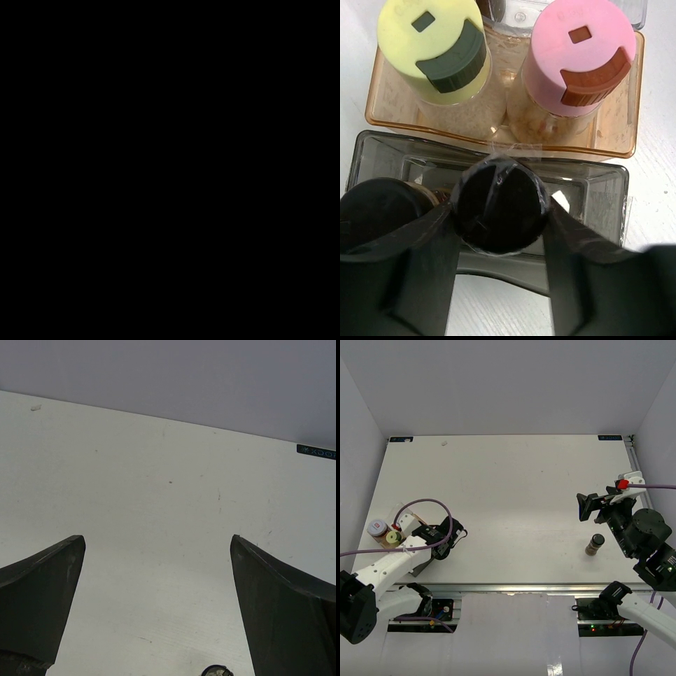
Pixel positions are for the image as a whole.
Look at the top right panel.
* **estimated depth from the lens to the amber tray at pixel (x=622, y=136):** 6.3 inches.
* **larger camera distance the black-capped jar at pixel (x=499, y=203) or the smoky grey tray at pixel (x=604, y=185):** The smoky grey tray.
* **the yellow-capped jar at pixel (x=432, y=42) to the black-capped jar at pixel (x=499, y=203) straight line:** 2.9 inches.
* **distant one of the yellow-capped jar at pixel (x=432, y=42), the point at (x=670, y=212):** The point at (x=670, y=212).
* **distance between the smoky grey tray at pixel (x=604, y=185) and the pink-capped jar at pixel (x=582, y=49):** 3.8 inches.
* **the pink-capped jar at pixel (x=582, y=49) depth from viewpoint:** 4.6 inches.
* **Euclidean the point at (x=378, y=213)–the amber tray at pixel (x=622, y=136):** 5.3 inches.
